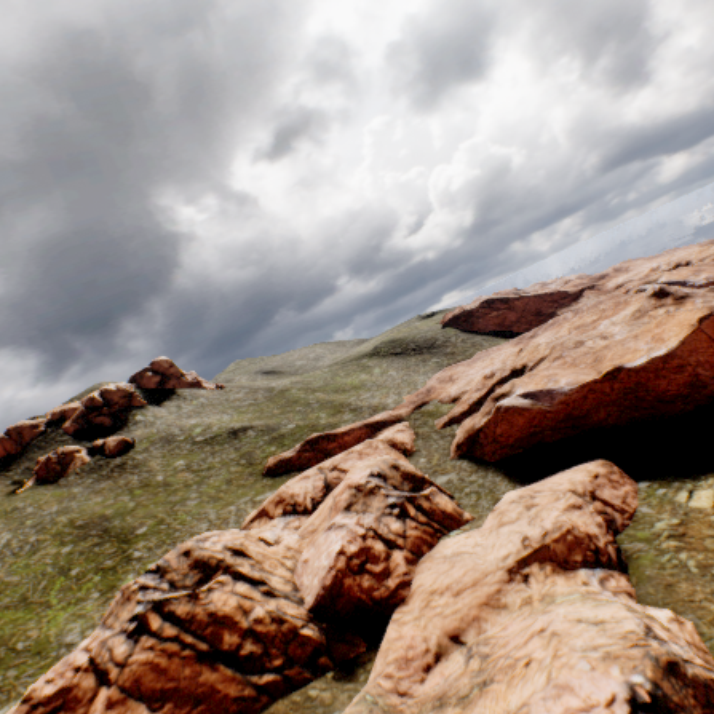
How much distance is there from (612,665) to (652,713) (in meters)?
2.03

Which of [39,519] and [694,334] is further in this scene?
[39,519]

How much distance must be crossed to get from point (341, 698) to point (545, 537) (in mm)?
15097

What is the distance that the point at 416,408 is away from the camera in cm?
6625

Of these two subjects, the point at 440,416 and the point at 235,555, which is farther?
the point at 440,416

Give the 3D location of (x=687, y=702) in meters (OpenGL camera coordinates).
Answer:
(12.00, -12.47, -18.69)

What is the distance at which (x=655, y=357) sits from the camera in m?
44.4

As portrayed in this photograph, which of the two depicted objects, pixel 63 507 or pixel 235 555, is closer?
pixel 235 555

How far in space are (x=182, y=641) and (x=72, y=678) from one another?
5.96 metres

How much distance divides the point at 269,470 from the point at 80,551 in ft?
63.5

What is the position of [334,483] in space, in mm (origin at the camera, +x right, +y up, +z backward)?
(-2051, -12398, -51128)

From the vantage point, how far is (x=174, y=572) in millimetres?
35327

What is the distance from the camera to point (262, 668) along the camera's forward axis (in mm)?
30752

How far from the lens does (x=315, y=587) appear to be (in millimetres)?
34539

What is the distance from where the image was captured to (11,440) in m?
78.5

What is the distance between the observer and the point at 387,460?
44.1 metres

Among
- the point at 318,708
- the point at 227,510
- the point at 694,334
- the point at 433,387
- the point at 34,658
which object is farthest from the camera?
the point at 433,387

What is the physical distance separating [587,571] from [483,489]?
15.4 meters

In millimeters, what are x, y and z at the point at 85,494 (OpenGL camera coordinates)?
(-32101, -16298, -63180)

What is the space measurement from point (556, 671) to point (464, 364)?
185 ft

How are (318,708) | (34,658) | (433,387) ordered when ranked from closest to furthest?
(318,708) → (34,658) → (433,387)

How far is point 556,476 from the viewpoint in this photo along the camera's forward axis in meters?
41.7

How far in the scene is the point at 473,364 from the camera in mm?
73714
